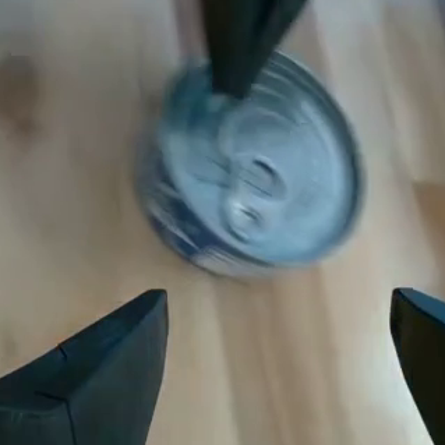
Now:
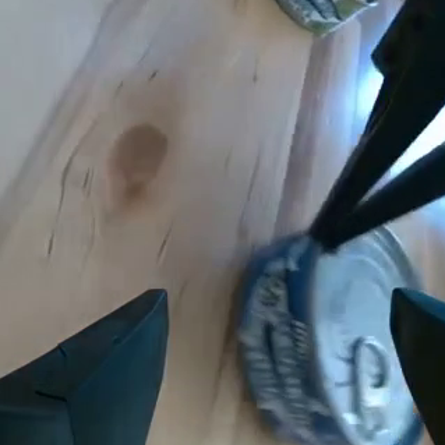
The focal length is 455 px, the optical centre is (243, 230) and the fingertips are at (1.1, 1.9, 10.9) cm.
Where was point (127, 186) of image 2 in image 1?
[15, 123]
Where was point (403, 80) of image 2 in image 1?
out of view
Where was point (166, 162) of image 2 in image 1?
[42, 85]
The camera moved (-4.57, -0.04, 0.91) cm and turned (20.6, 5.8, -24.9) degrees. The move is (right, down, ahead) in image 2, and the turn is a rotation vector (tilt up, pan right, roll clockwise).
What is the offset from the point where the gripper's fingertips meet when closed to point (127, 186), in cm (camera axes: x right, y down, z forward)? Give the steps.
Same point in image 1: (15, 123)
Lens distortion: small
With the camera's turn undone = (15, 123) rotated by (-20.6, -5.8, 24.9) degrees = (3, 187)
Disparity in x = 3 - 127 = -124 px
Pixels from centre = 3 - 243 = -240 px
Depth = (focal length × move right - pixels from centre × move ahead) / disparity = (455 × (-4.57) - (-240) × 0.91) / (-124) = (-2079.35 - (-218.4)) / (-124) = -1860.95 / (-124) = 15.0 cm
Right of the camera = (x - centre x) × depth / focal length = (127 - 243) × 15.0 / 455 = -3.8 cm
Down from the camera = (y - centre y) × depth / focal length = (186 - 230) × 15.0 / 455 = -1.5 cm
From the fingertips = (right, down, depth) - fingertips = (-3.8, -1.5, 15.0) - (1.1, 1.9, 10.9) = (-4.9, -3.4, 4.1) cm
If I closed now, would that point be between the fingertips? no
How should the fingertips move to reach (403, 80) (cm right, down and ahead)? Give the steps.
Same point in image 1: out of view, so can't triangulate
Depth by eye ≈ 13.7 cm
Right of the camera = (x - centre x) × depth / focal length = (403 - 243) × 13.7 / 455 = 4.8 cm
Down from the camera = (y - centre y) × depth / focal length = (80 - 230) × 13.7 / 455 = -4.5 cm
From the fingertips = (right, down, depth) - fingertips = (4.8, -4.5, 13.7) - (1.1, 1.9, 10.9) = (3.7, -6.4, 2.8) cm
If I closed now, would that point be between the fingertips? no
